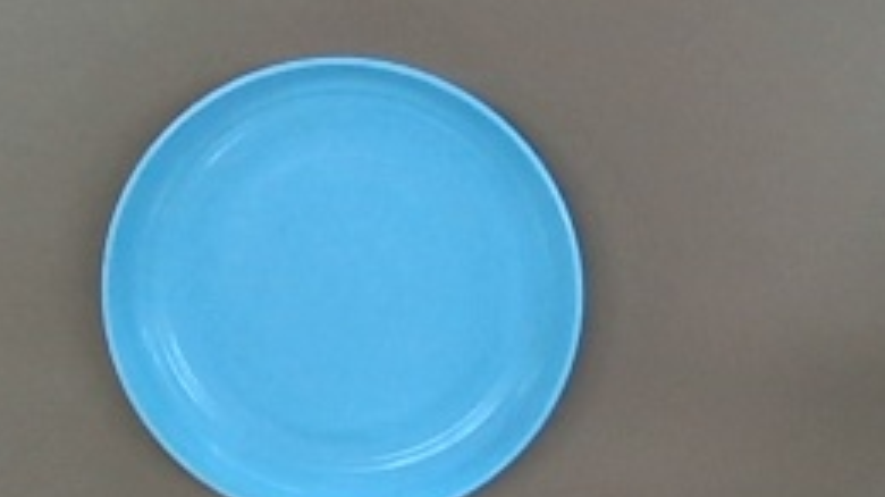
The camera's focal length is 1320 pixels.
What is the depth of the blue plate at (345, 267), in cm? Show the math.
True size ≈ 20.1 cm
Edges: (174, 125), (511, 462)
Size in the image = √((511 - 174)² + (462 - 125)²) = 477 px
Depth = focal length × true size / size in the image = 1320 × 20.1 / 477 = 55.6 cm
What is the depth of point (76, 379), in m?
0.578
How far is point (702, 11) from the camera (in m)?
0.549
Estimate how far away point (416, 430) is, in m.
0.578
